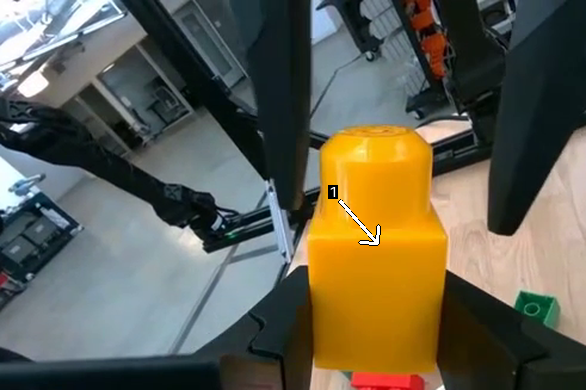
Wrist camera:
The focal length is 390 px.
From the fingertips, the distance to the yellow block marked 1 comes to 0.03 m.
